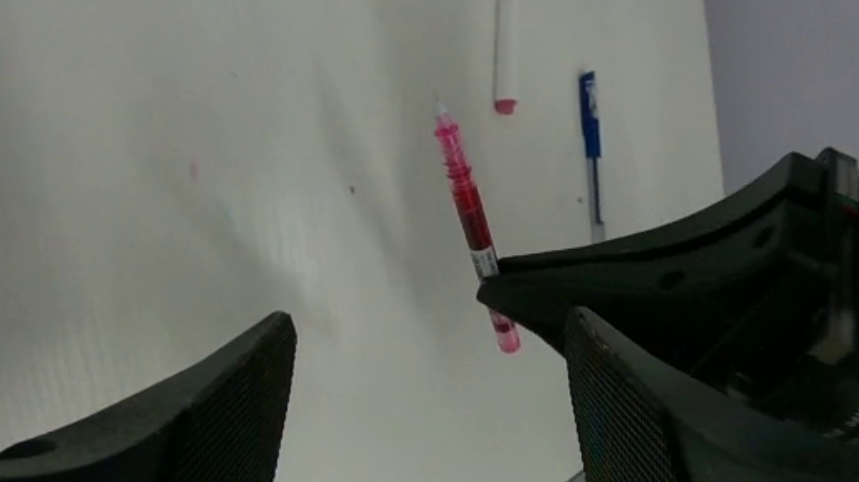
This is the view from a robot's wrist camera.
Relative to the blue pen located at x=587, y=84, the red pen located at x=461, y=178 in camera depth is closer.
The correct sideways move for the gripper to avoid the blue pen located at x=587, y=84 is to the left.
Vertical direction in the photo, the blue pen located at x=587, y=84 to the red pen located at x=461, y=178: down.
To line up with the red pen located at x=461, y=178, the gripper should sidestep right.
